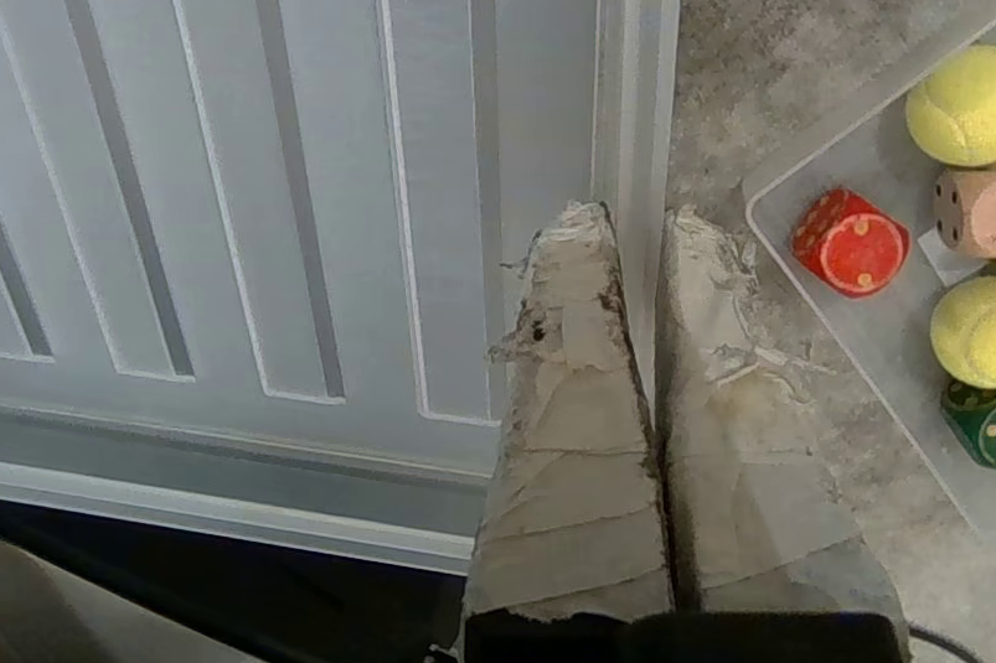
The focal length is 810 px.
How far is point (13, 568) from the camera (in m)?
0.279
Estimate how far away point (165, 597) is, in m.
0.288
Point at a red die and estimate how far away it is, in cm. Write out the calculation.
Pixel: (851, 242)
Opposite edges: (806, 213), (893, 275)
Span in the image = sqrt((893 - 806)^2 + (275 - 213)^2) = 107 px
Real span: about 5.8 cm
Distance from the camera = focal length * real span / span in the image = 810 * 5.8 / 107 = 43.9 cm
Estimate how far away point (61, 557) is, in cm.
27.9
